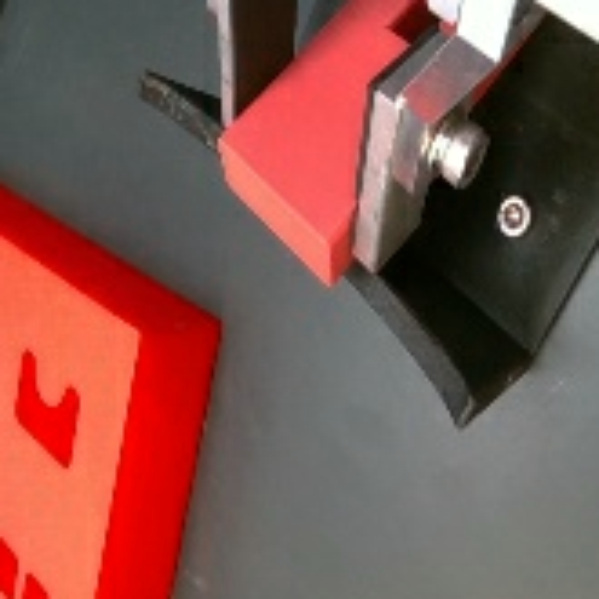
The distance from the camera to the point at (x=557, y=186) minus the distance to the point at (x=357, y=219) comes out to 0.035 metres.
The range from the camera to the point at (x=553, y=524) is 0.185 metres.
The point at (x=321, y=190) appears at a camera distance of 0.144 metres.
